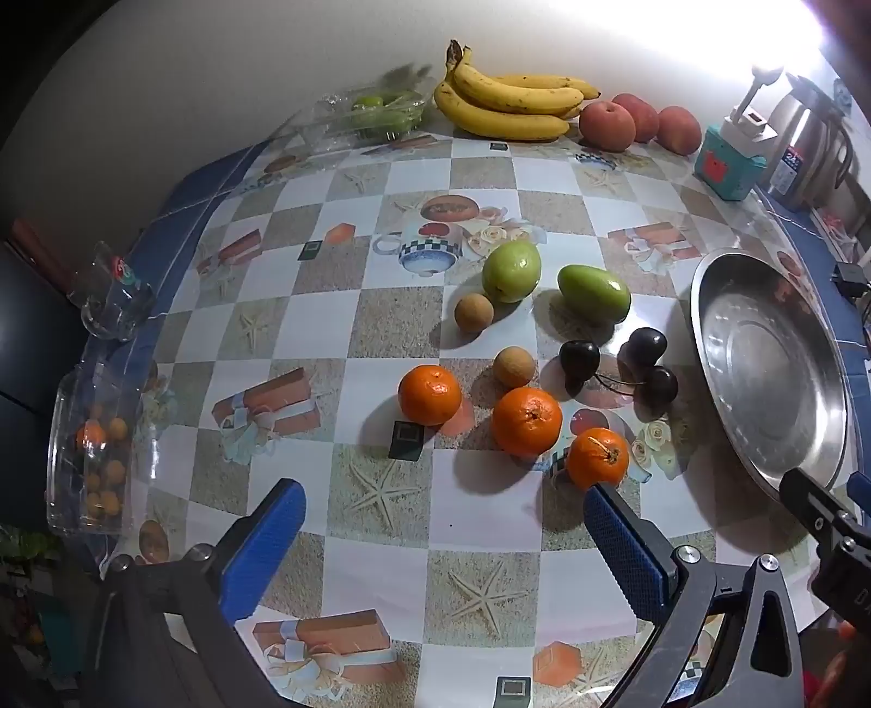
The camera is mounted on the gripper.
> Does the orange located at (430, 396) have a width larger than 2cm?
yep
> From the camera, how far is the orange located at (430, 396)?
about 18.6cm
